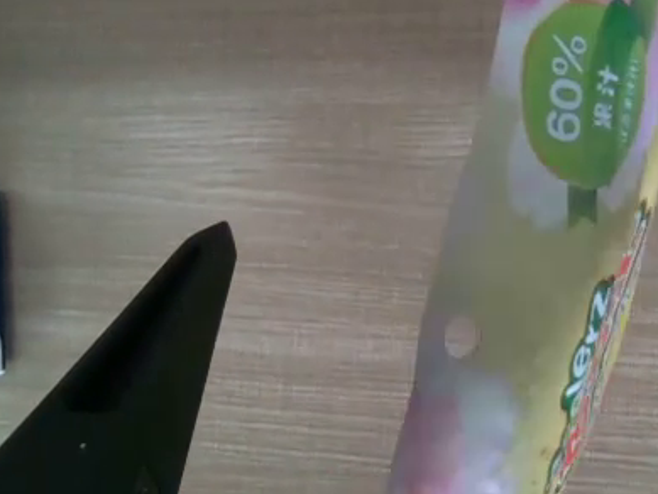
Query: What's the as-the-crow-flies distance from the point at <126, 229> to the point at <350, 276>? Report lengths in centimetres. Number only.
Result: 13.4
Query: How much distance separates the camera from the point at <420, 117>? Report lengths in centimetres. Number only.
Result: 29.4
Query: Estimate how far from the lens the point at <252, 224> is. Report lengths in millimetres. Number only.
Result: 317
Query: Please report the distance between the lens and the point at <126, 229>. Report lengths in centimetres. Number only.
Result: 33.5
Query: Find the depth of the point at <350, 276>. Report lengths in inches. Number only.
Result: 11.9
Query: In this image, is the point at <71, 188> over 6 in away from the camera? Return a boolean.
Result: True
